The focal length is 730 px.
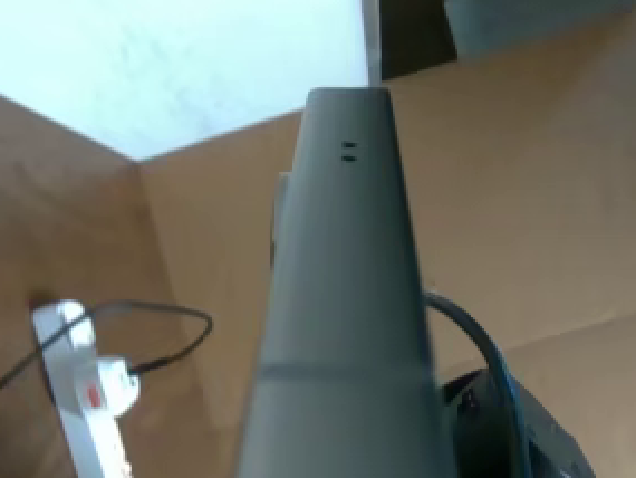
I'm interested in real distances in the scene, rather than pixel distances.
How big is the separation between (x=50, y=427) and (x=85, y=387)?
43 millimetres

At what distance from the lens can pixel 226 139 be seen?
109.2 centimetres

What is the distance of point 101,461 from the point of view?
24.45 inches

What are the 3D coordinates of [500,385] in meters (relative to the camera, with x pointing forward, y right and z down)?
(0.265, 0.068, 0.055)

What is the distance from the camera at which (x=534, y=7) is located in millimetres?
1020

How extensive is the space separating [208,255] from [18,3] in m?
0.57

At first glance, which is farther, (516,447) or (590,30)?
(590,30)

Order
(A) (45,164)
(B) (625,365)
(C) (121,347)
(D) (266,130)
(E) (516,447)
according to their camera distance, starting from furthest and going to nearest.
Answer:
(D) (266,130), (B) (625,365), (C) (121,347), (A) (45,164), (E) (516,447)

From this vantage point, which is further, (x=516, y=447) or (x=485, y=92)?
(x=485, y=92)

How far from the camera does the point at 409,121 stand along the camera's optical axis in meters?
1.04

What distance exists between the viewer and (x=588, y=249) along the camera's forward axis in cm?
100.0

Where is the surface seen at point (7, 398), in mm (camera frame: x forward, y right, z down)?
(558, -236, 122)

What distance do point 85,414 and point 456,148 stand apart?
630 mm

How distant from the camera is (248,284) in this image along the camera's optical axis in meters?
1.07

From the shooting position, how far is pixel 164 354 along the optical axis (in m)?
0.95

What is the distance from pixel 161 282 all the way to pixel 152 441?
0.926 feet

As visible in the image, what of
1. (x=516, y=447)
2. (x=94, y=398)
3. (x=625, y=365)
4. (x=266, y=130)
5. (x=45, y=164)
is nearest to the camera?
(x=516, y=447)

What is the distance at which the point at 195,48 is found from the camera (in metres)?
0.73

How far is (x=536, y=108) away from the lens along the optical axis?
1012mm

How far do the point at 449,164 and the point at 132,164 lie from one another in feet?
1.50

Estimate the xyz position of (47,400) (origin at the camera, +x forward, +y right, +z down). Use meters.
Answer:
(0.617, -0.228, 0.137)

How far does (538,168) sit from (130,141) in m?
0.56
